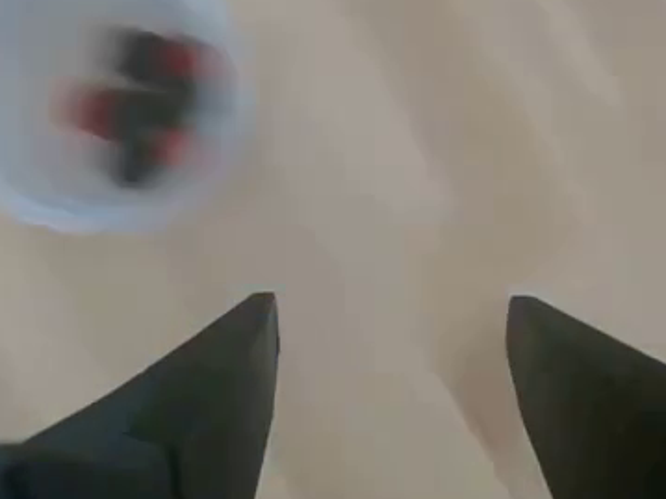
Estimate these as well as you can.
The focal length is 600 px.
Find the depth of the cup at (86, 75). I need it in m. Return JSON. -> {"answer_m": 0.265}
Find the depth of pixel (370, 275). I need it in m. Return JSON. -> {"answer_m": 0.288}
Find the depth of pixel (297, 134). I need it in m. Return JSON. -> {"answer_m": 0.285}
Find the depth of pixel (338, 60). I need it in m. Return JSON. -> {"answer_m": 0.282}
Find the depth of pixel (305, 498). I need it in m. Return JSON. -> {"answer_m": 0.297}
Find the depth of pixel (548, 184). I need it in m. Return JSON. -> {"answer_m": 0.282}
